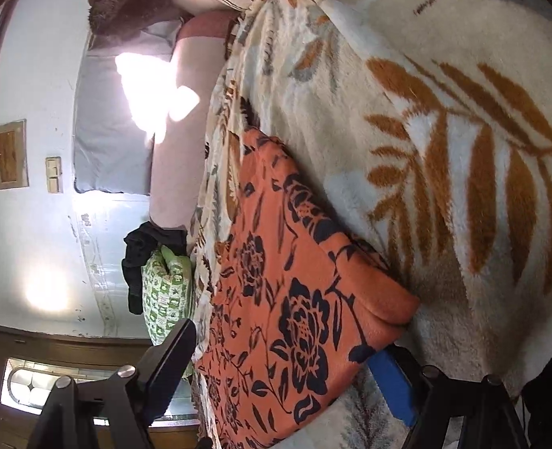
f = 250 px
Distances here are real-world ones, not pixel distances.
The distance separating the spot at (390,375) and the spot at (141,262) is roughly 93.8 centimeters.
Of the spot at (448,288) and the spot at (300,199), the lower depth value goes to the spot at (448,288).
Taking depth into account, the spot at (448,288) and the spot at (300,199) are 10.7 centimeters apart.
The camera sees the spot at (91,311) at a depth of 115.3 centimeters.
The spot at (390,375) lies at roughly 7.6 centimeters from the camera.
